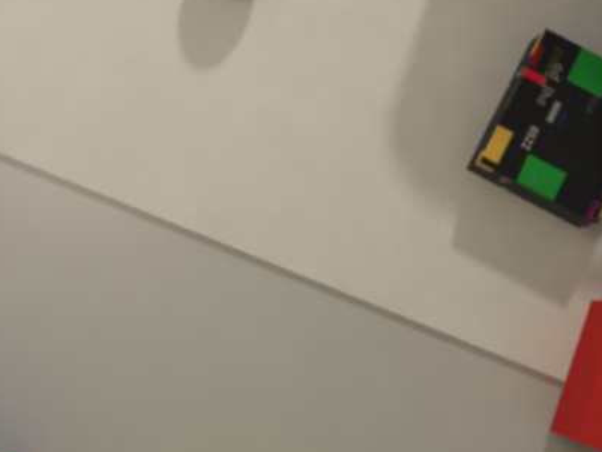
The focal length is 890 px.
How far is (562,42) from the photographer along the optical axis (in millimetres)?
499

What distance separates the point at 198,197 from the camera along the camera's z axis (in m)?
0.50

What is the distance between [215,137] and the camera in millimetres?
508

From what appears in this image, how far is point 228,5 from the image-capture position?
1.688ft

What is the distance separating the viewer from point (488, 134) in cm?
50.5

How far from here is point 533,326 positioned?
514 millimetres

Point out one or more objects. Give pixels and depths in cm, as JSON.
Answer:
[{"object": "box", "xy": [565, 129], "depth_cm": 49.6}]

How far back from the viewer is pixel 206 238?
50.5 centimetres

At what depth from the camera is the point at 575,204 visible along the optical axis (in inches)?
19.39
